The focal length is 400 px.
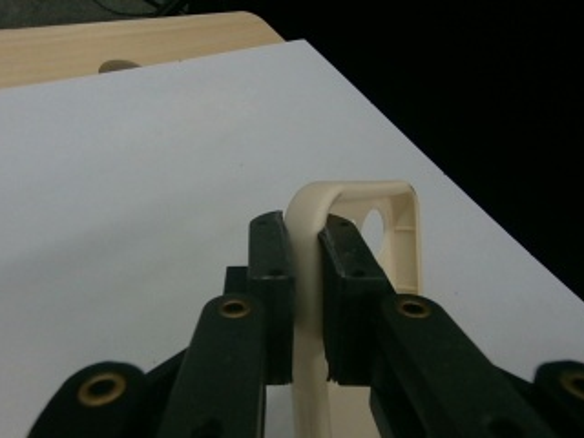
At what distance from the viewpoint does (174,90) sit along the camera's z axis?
1.185 feet

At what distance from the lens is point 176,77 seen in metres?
0.37

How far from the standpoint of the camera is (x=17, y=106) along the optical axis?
28.2 centimetres

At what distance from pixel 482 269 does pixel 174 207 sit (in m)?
0.29

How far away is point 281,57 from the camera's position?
46.3 cm

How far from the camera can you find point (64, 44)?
14.32 inches

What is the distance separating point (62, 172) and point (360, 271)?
26.0 centimetres

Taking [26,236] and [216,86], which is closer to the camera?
[26,236]

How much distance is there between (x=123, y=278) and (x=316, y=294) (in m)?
0.19

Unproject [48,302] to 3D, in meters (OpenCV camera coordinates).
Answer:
(-0.141, 0.048, 0.219)

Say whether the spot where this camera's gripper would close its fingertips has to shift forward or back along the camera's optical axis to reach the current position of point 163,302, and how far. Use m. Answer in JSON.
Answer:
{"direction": "forward", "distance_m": 0.135}

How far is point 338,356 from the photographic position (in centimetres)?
8.1

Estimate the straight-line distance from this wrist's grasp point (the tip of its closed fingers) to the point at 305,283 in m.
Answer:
0.02

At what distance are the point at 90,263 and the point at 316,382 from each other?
19.6 centimetres

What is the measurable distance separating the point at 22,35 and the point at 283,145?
0.26 meters

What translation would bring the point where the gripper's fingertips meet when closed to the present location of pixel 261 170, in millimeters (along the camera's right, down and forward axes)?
(-29, -50, 236)

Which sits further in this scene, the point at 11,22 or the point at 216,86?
the point at 11,22

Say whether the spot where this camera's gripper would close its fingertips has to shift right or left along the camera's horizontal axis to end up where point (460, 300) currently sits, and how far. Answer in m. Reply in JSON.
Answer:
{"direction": "right", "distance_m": 0.145}

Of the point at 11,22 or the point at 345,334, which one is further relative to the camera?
the point at 11,22

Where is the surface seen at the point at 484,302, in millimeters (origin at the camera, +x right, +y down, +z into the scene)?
(173, 75, 367)

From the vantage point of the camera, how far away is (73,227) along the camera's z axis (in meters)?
0.25

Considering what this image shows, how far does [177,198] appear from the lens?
0.977 ft

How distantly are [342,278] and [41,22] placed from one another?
1.61 metres

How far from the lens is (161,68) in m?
0.37

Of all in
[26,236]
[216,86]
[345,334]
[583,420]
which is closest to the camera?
[583,420]

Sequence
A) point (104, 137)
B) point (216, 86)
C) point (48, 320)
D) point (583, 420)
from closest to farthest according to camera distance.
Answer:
point (583, 420)
point (48, 320)
point (104, 137)
point (216, 86)

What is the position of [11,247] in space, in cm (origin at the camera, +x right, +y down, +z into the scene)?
(-16.9, 1.7, 22.7)
